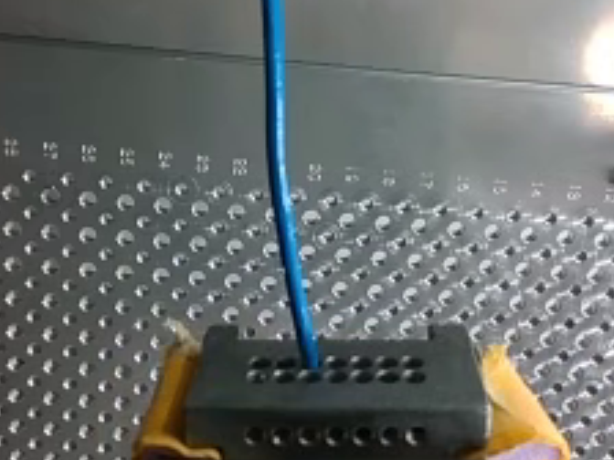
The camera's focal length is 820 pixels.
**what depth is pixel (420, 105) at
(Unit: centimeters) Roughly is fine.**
Approx. 43 centimeters

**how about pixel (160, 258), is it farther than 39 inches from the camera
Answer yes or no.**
No

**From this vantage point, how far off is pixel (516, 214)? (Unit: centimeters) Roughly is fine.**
Approx. 45 centimeters

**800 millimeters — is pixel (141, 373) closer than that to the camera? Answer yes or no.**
Yes

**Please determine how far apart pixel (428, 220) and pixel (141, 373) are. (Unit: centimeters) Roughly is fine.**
Approx. 19 centimeters

